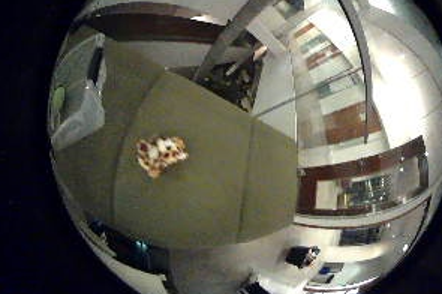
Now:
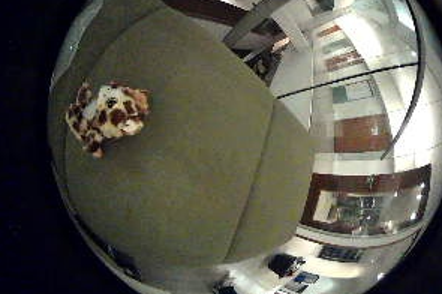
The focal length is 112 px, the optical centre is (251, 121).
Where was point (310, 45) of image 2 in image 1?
[288, 48]
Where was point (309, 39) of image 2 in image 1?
[285, 43]
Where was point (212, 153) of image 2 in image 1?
[217, 165]
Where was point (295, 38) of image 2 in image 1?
[272, 44]
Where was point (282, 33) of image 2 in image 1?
[259, 42]
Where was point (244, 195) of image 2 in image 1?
[242, 188]
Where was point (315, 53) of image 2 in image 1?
[293, 55]
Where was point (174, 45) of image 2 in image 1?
[180, 107]
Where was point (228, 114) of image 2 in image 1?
[222, 141]
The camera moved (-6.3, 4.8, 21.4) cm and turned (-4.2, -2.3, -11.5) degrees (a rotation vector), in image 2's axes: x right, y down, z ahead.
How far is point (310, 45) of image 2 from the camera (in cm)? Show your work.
Same point in image 1: (288, 48)
Lens distortion: too large to triangulate
Estimated depth ≈ 364.5 cm
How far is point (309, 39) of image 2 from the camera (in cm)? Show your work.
Same point in image 1: (285, 43)
Lens distortion: too large to triangulate
Estimated depth ≈ 382.3 cm
